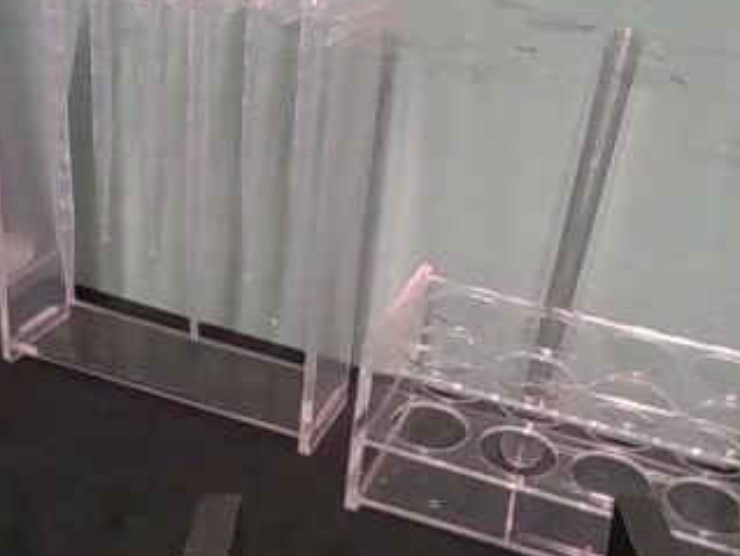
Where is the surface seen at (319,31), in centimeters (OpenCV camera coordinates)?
(-1.8, -8.8, 32.2)

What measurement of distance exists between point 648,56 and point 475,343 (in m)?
0.140

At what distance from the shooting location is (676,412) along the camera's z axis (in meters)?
0.380

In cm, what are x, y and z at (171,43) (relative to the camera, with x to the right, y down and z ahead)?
(-8.8, -10.4, 40.2)

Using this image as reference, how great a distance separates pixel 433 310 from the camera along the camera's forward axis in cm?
39.8

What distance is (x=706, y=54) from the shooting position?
33.2 cm

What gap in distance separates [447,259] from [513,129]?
68mm

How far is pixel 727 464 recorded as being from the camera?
376mm

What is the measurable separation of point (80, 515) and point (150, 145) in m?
0.176

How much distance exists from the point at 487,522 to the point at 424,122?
0.536 feet

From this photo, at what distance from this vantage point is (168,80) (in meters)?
0.413

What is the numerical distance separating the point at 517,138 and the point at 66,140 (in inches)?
7.60

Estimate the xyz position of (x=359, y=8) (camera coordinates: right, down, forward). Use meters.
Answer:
(-0.004, -0.096, 0.321)

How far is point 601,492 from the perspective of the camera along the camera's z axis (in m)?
0.363

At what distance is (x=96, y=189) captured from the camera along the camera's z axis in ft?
1.486

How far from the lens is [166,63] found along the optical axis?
16.08 inches

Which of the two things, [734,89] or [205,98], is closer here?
[734,89]

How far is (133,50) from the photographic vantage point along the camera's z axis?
0.407 m

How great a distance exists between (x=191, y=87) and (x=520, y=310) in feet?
0.579
